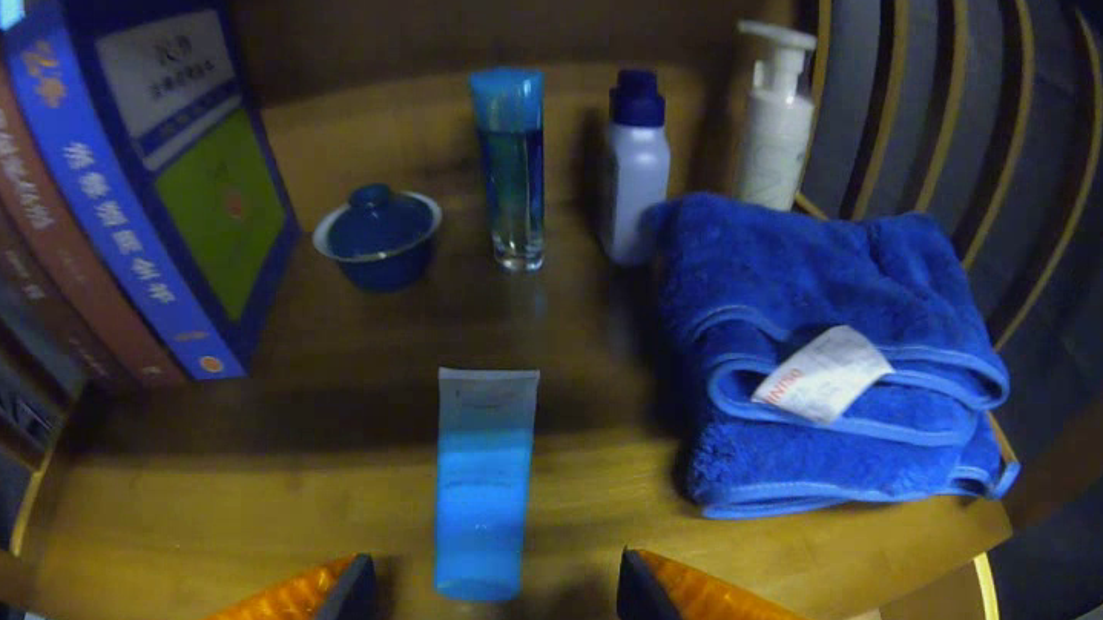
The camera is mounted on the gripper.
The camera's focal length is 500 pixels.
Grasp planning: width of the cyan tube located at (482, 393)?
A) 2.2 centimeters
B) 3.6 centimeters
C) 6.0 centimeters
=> B) 3.6 centimeters
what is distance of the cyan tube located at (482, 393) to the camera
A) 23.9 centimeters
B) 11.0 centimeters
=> A) 23.9 centimeters
